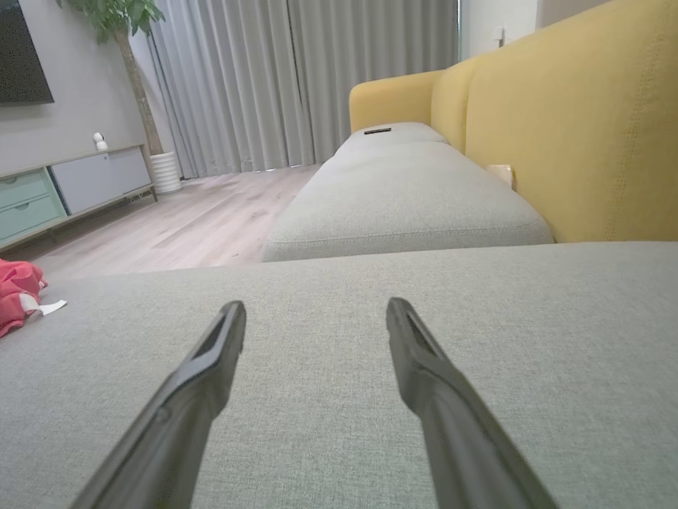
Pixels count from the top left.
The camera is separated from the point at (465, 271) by 39 cm.
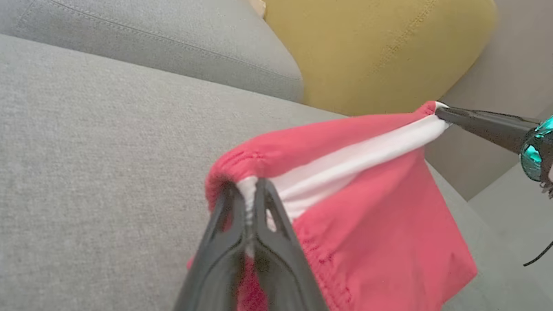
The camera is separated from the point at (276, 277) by 7 cm.
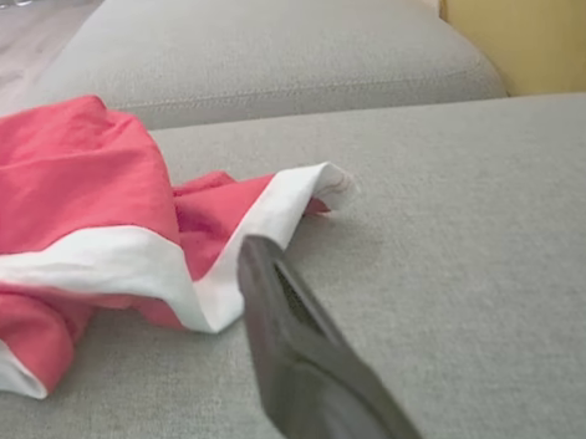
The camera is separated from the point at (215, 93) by 68 cm.
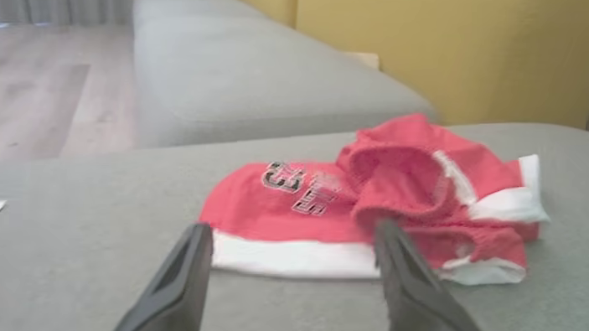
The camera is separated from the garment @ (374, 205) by 27 cm.
